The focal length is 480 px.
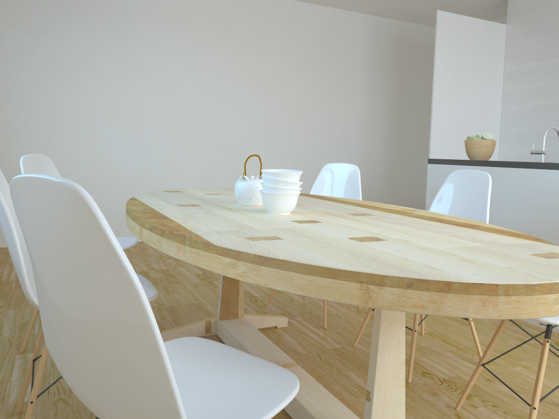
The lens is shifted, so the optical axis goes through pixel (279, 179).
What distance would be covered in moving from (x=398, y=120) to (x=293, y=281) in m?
5.59

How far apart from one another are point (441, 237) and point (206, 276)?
2570 millimetres

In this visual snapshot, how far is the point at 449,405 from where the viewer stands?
1.86 metres

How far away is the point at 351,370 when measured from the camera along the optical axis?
2132 millimetres

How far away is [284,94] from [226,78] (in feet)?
2.34

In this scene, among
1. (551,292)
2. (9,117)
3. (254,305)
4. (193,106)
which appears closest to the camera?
(551,292)

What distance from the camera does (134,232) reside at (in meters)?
1.58

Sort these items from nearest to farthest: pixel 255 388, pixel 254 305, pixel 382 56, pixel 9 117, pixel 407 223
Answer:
pixel 255 388, pixel 407 223, pixel 254 305, pixel 9 117, pixel 382 56

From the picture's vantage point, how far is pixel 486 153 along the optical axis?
3.32 m

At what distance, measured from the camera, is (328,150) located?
585cm

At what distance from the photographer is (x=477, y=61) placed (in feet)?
16.3

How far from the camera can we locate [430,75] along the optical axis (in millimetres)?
6466

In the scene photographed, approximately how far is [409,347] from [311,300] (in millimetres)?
844

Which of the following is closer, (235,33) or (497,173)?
(497,173)

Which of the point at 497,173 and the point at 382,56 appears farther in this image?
the point at 382,56

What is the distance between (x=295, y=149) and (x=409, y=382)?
383cm

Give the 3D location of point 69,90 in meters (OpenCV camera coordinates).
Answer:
(-1.98, -0.84, 4.57)

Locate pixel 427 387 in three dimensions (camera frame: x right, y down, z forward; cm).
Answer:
(61, 86, 200)

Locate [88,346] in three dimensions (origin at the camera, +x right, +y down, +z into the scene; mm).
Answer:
(-300, 263, 756)

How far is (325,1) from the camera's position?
18.2ft

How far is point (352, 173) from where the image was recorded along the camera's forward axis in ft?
10.1

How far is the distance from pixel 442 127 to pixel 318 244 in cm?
401

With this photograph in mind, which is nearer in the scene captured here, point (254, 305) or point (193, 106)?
point (254, 305)
